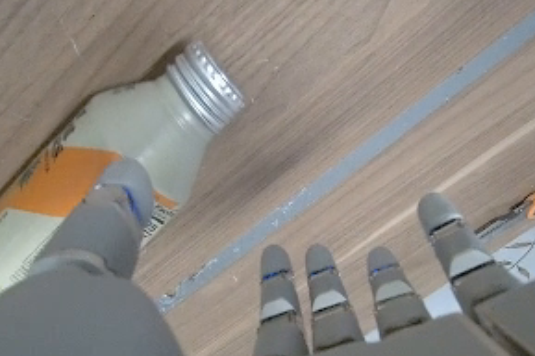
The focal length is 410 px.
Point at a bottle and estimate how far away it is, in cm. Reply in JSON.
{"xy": [150, 123], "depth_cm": 19.0}
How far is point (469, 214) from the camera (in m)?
0.422
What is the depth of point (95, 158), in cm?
18.6
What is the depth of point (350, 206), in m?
0.351
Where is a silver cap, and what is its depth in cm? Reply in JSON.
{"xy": [204, 86], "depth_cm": 18.9}
